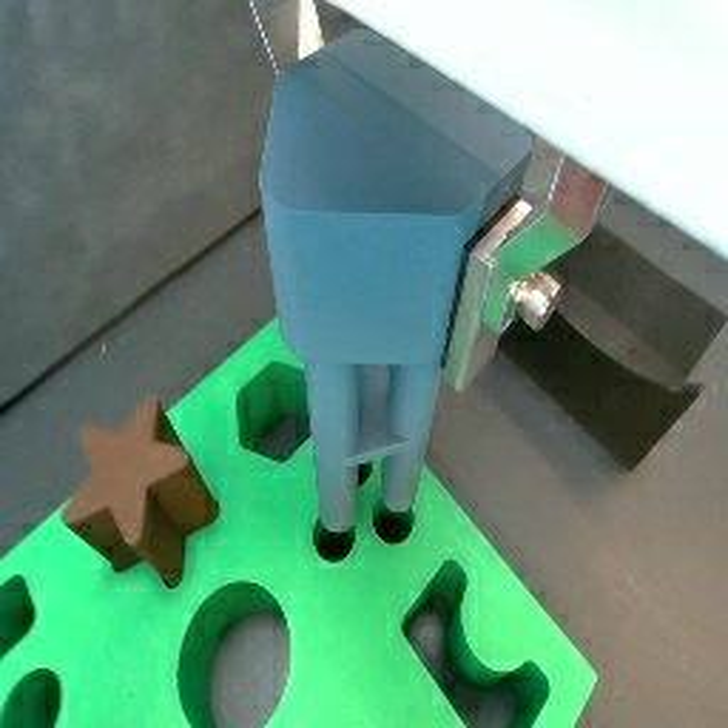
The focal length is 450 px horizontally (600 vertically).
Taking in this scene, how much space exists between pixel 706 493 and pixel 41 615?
391mm

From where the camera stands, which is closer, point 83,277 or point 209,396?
point 209,396

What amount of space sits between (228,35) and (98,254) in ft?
0.583

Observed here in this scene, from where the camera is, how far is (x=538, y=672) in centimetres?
20.5

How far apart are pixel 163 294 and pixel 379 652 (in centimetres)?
27.9

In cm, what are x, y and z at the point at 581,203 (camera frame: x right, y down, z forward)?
(5.0, -2.7, 9.7)

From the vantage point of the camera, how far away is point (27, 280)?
1.060ft

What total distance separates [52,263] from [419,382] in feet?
0.990

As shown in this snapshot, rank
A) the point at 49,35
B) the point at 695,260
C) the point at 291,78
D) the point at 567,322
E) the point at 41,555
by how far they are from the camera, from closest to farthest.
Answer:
the point at 291,78 → the point at 41,555 → the point at 567,322 → the point at 49,35 → the point at 695,260

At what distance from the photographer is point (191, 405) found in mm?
265

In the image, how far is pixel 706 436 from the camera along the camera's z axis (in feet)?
1.001

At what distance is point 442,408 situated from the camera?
0.320 meters

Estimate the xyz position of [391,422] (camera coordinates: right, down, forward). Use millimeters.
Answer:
(16, 18, 195)

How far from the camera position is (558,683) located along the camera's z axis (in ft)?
0.653

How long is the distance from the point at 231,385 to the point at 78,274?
0.166 metres

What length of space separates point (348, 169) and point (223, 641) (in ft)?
0.721

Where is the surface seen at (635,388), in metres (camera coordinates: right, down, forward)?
(0.166, 0.009, 0.262)

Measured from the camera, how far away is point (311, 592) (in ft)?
0.717

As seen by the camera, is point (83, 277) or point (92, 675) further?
point (83, 277)

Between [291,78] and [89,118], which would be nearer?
[291,78]

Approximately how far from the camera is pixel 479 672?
0.705ft

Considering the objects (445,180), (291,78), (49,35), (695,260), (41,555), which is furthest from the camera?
(695,260)

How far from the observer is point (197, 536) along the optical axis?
0.232 m
